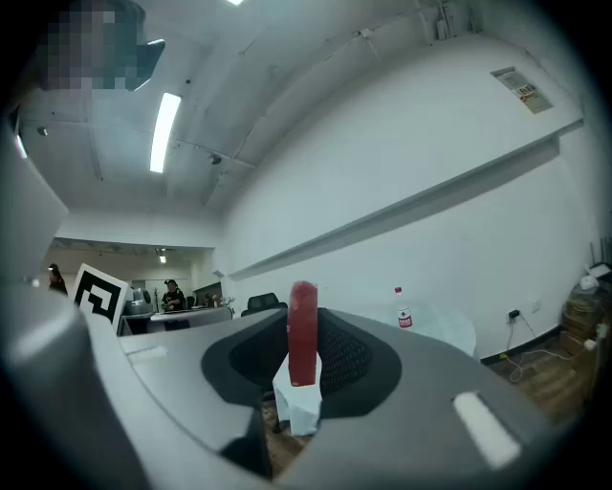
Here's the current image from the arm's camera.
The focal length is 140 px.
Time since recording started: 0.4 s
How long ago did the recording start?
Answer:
0.4 s
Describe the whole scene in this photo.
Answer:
A wide fisheye view shows a white-walled indoor room with long ceiling lights, seen past a grey gripper with a red upright piece in the middle. A bottle with a red cap stands on a pale table to the right, and a black-and-white square marker is on the left. People and desks can be seen in the background.
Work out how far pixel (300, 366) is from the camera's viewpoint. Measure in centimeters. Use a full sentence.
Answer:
Measured from the camera, pixel (300, 366) is 9.0 centimetres away.
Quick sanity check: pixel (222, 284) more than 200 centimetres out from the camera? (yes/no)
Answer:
yes
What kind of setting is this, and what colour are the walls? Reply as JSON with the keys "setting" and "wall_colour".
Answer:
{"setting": "indoor room", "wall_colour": "white"}
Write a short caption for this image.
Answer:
Fisheye gripper view of a white-walled room
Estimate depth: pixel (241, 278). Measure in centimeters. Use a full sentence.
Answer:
The range from the camera to pixel (241, 278) is 268.5 centimetres.
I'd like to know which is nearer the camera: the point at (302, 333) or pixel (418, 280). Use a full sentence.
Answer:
Comparing the point at (302, 333) and pixel (418, 280), the smaller distance from the camera belongs to the point at (302, 333).
